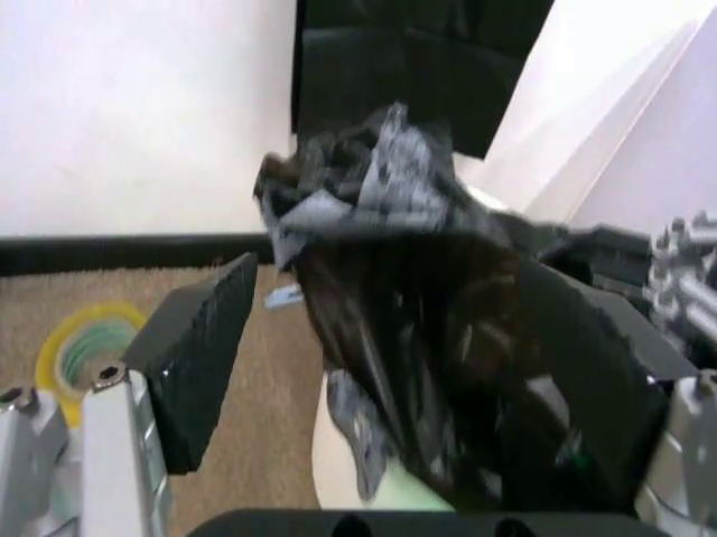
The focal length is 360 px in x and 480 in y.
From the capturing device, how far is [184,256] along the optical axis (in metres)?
0.559

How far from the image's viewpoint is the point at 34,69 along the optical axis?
1.222ft

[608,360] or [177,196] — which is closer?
[608,360]

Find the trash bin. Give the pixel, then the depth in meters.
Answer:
(336, 464), 0.376 meters

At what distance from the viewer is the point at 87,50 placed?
1.233 ft

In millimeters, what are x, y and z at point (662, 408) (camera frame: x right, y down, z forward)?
(64, 22, 77)

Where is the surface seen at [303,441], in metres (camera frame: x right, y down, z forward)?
(-0.075, 0.170, 0.485)

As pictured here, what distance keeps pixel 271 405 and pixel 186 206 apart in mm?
243

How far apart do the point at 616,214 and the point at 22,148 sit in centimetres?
93.2

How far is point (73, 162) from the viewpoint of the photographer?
0.436 m

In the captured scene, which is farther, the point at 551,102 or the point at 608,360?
the point at 551,102

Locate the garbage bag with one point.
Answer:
[413, 324]

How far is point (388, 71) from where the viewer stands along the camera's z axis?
17.76 inches

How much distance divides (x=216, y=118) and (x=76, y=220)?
0.220 metres

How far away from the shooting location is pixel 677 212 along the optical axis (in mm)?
612

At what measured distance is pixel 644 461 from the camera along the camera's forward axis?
0.268 ft

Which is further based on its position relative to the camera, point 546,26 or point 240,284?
point 546,26

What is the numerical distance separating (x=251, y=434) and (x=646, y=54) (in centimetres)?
75.9

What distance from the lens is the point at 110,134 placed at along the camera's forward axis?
0.430 m
